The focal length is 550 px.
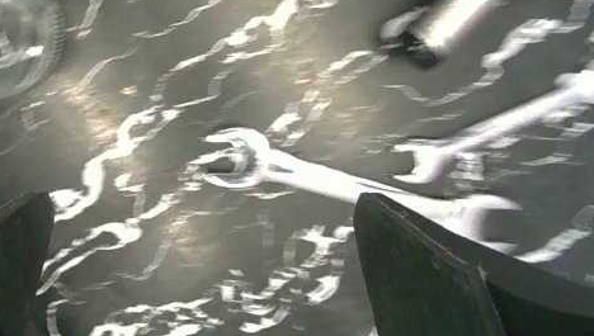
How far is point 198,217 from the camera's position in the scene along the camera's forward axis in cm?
39.2

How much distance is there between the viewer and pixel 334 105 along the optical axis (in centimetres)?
38.8

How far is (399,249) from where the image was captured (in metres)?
0.121

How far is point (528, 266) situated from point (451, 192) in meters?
0.318

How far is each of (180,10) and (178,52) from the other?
2.8 cm

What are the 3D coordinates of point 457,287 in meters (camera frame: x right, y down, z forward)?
(0.025, 0.019, 0.095)

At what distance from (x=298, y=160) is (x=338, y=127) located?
36 millimetres

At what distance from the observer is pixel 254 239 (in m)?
0.402

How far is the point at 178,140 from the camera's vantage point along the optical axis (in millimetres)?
377

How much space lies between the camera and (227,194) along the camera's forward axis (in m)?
0.391

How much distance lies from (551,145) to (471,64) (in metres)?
0.083

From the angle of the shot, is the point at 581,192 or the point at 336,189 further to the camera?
the point at 581,192

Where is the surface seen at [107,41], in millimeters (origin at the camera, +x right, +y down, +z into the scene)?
(-129, -86, 355)

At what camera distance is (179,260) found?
0.397 m

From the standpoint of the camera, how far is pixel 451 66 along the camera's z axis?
39.4cm

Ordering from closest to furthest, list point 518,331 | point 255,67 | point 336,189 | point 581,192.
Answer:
point 518,331 → point 255,67 → point 336,189 → point 581,192

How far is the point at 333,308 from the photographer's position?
422 mm

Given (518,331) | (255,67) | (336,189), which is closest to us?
(518,331)

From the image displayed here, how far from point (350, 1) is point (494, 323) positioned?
31.9 cm

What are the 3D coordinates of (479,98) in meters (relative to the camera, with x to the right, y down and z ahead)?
(0.124, -0.049, 0.402)

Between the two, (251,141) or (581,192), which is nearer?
(251,141)
